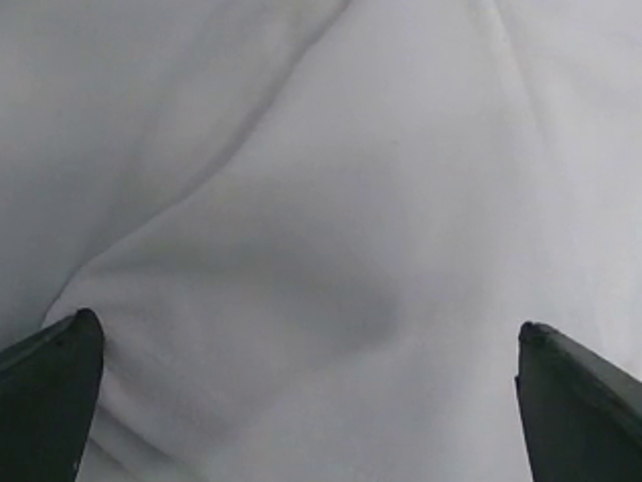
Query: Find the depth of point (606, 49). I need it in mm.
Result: roughly 223 millimeters
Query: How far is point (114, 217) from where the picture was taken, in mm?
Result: roughly 157 millimeters
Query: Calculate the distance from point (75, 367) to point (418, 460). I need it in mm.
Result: roughly 98 millimeters
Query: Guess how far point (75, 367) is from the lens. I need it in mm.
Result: roughly 139 millimeters
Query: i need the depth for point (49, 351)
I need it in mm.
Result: roughly 127 millimeters
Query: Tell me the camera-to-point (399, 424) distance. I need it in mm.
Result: roughly 197 millimeters
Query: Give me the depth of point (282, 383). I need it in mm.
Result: roughly 180 millimeters
